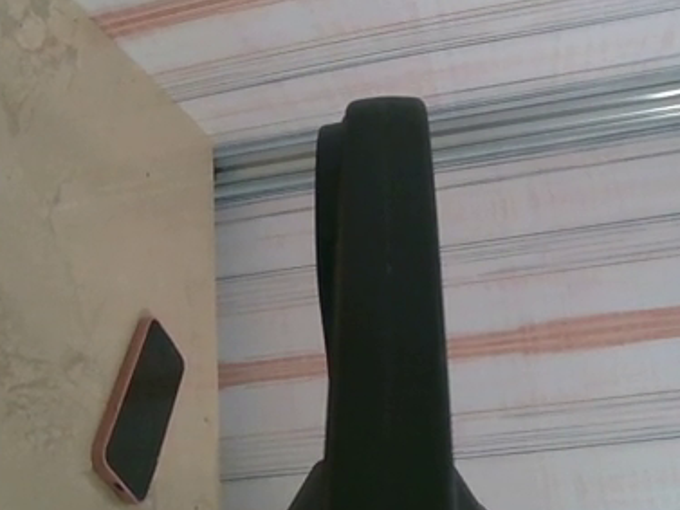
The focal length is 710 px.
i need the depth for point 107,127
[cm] approximately 61.9 cm
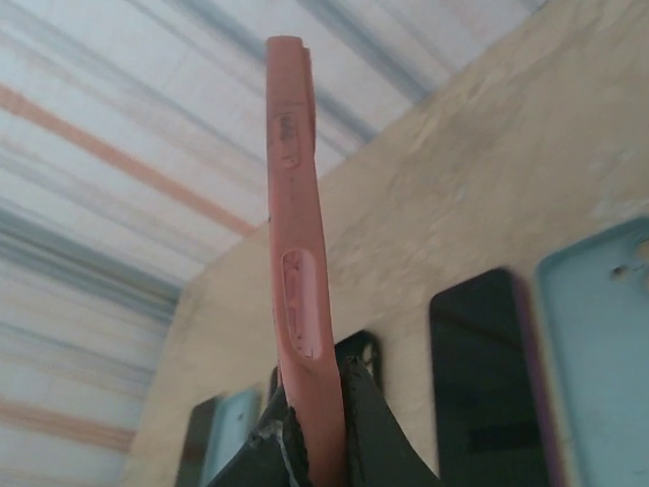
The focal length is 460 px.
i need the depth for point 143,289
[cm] approximately 85.6 cm
